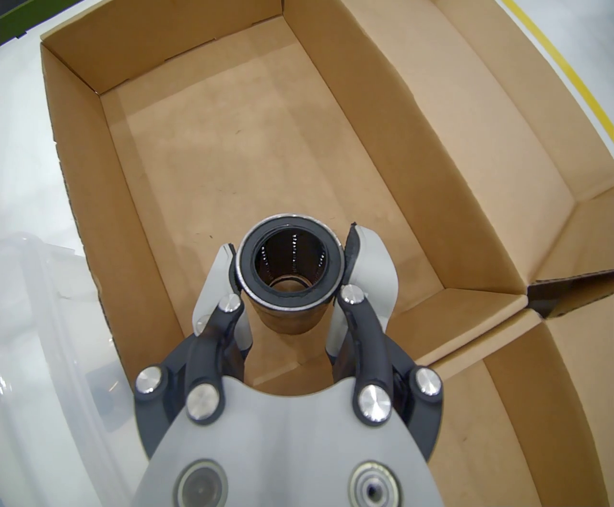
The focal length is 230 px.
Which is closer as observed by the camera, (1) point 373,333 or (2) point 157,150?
(1) point 373,333

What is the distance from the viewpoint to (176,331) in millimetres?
169

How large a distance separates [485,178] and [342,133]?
117mm

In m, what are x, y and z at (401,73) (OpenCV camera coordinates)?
(0.062, -0.106, 0.135)

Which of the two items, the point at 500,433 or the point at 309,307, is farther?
the point at 500,433

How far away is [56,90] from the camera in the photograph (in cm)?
15.1

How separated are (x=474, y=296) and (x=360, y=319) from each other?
107mm

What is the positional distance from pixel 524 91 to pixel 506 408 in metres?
0.31

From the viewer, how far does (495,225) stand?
12.0 centimetres

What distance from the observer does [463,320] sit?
0.12 meters

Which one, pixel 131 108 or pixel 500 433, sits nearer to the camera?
pixel 500 433

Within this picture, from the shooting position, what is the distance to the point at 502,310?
11.2 cm

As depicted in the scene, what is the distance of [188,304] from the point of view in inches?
7.04

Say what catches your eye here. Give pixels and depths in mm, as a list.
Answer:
- hollow metal sleeve (290, 297): 100 mm

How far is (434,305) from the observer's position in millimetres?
158

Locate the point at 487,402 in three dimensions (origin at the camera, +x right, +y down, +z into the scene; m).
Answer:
(0.146, 0.123, 0.165)

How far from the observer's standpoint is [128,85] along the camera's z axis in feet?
0.69

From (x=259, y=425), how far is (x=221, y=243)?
0.15 meters
